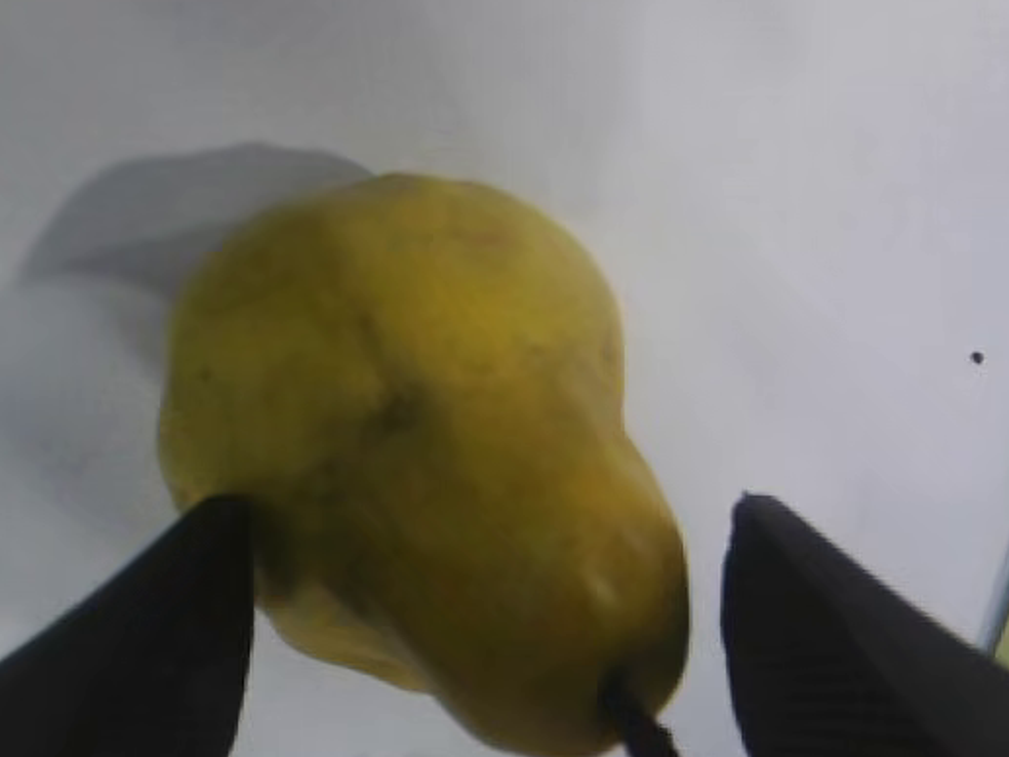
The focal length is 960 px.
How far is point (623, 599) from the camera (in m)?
0.094
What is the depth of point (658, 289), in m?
0.186
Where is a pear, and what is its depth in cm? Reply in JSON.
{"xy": [424, 453], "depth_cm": 10.2}
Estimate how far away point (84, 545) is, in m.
0.157
